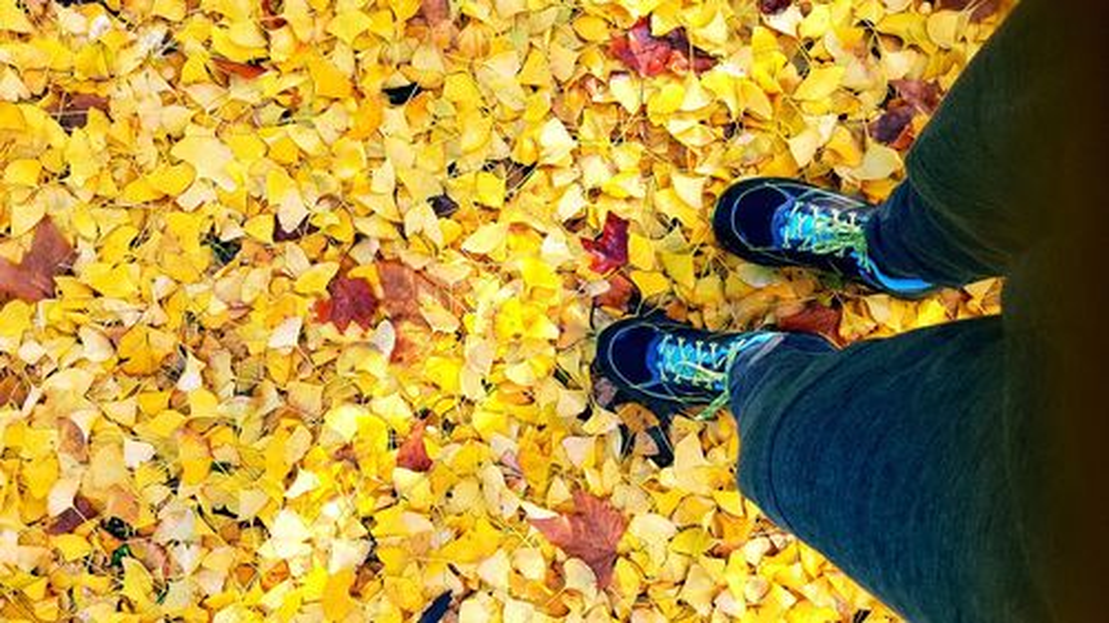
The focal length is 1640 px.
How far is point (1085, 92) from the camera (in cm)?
109.4
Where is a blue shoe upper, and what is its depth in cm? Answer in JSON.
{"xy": [804, 231], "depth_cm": 181.1}
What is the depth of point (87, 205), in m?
1.879
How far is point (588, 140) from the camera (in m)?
1.899
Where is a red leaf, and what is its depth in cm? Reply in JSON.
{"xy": [657, 52], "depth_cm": 190.3}
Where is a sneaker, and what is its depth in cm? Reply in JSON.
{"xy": [684, 360], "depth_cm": 178.9}
